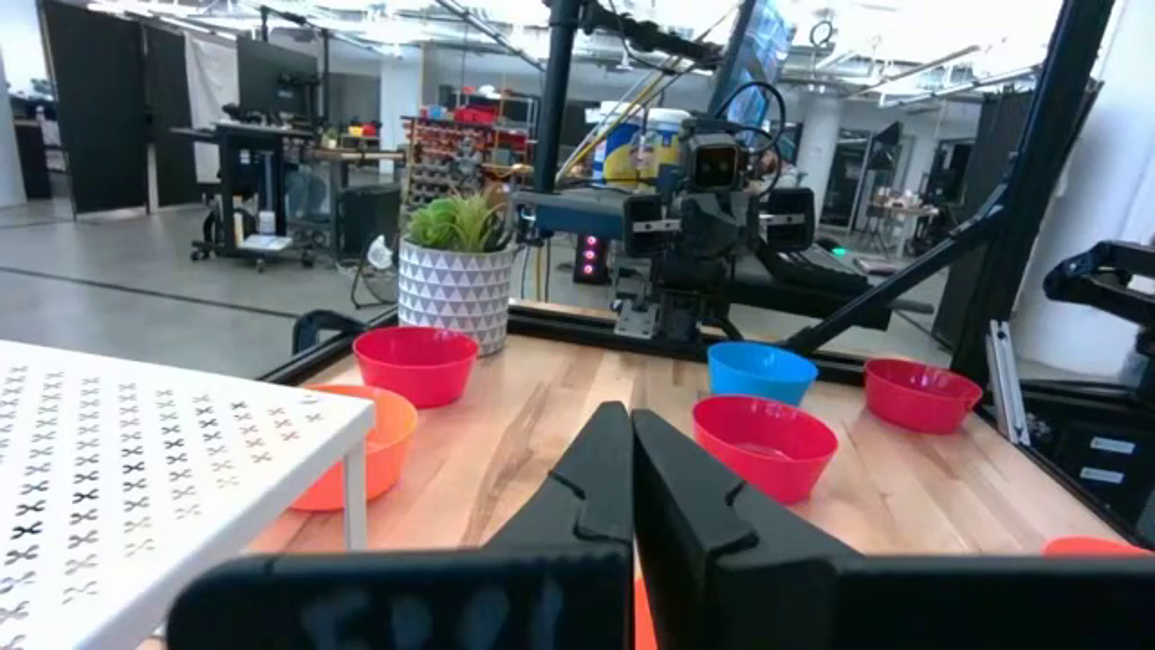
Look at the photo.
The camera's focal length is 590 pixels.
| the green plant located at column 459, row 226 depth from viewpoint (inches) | 30.2 |
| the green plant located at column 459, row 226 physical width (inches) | 2.9 |
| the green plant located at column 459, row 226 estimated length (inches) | 4.8 |
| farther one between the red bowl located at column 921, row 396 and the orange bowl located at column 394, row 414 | red bowl |
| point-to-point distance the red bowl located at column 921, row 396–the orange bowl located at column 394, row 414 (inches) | 24.6 |
